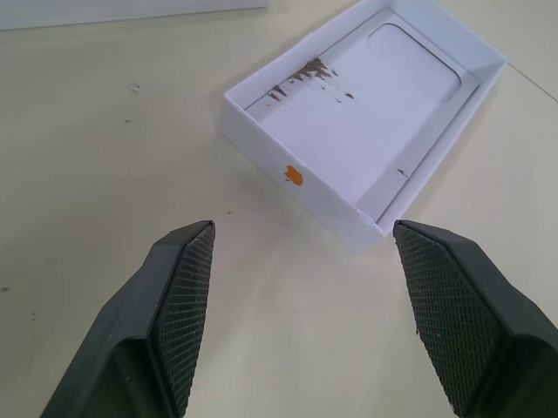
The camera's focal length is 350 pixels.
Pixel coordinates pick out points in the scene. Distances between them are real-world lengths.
| the spot at (194, 295) ↔ the spot at (333, 76) distance | 193 mm |
| Distance (the spot at (263, 83), the spot at (462, 63)) | 171 mm |
| the spot at (274, 169) to the spot at (423, 162) straight line | 97 mm |
| the spot at (462, 63) distance from viewpoint | 264 mm |
| the spot at (274, 169) range from camera | 179 mm |
